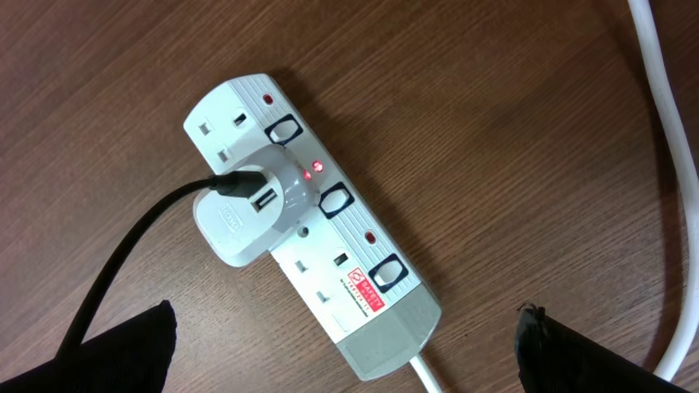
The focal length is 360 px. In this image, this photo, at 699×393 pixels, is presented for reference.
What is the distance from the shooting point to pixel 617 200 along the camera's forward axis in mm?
207

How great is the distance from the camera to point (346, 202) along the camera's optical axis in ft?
0.71

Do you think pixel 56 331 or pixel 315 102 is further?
pixel 56 331

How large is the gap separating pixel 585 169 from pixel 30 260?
0.42 m

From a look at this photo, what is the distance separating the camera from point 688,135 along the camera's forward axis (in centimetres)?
20.0

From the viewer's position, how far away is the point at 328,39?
9.45 inches

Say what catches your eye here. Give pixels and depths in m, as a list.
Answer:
- white adapter (246, 218): 0.189 m
- small red light (317, 167): 0.219 m

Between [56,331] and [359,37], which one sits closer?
[359,37]

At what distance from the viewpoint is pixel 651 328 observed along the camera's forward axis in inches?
8.06

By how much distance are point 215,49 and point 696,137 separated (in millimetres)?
309

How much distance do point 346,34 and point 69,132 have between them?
23.6cm

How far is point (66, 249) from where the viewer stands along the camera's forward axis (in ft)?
0.94

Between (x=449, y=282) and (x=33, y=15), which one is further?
(x=33, y=15)

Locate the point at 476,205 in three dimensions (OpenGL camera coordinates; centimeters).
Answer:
(8.2, -0.7, -22.2)

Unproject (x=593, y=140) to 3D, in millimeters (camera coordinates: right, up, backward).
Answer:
(148, 33, -209)

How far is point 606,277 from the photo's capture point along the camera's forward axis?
209 millimetres

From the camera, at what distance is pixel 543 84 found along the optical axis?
215 millimetres

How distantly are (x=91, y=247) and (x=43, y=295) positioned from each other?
6.3 centimetres
